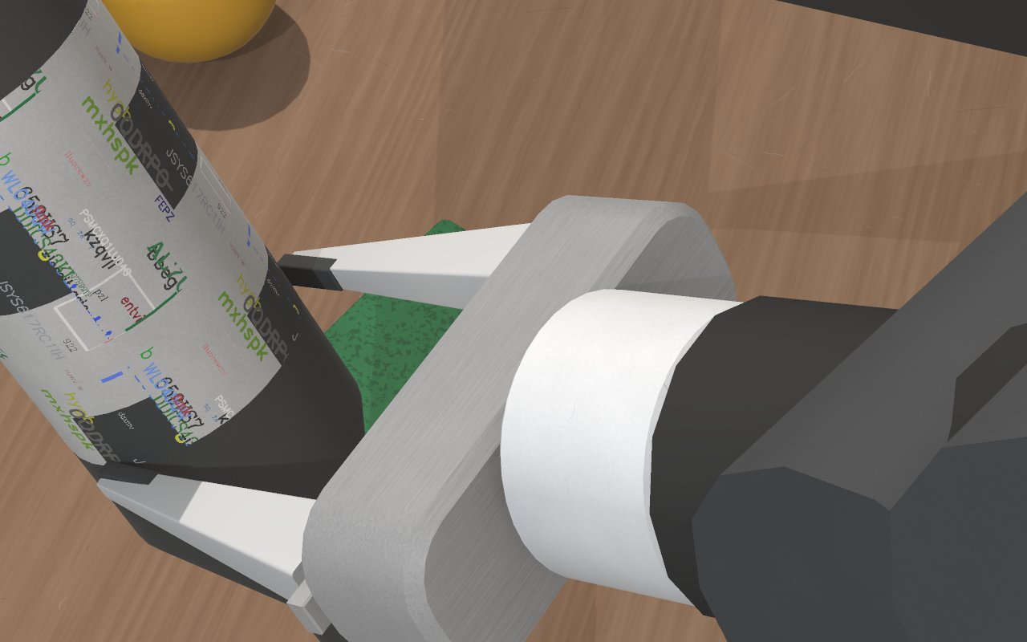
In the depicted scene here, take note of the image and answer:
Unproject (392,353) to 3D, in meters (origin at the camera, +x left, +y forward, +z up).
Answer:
(0.045, 0.837, -0.012)

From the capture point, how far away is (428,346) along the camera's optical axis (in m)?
0.840

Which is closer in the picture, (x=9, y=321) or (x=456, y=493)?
(x=456, y=493)

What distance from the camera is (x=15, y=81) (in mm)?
536

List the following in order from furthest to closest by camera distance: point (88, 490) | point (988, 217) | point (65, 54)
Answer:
1. point (988, 217)
2. point (88, 490)
3. point (65, 54)

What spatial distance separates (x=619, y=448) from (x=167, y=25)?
0.510 meters

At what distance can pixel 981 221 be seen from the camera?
0.931 metres

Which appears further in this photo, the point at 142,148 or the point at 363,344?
the point at 363,344

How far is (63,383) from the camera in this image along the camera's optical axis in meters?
0.584

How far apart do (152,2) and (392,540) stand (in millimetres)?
487

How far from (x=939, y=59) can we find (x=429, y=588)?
56.8cm

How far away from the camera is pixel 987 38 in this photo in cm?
215.0

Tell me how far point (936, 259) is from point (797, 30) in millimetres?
140

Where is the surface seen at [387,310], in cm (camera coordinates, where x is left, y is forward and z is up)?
(4.8, 85.0, 0.4)

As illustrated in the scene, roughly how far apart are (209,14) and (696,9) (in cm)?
22.2

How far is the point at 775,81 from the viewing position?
3.213 feet

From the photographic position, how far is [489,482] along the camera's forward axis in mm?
500

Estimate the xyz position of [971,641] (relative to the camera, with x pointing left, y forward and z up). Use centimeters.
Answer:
(-6.7, 32.6, -4.7)

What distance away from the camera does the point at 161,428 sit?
59.2cm

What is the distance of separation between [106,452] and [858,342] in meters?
0.235

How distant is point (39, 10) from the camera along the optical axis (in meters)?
0.539

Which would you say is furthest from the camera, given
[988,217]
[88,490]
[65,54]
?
[988,217]

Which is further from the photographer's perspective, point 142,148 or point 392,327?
point 392,327
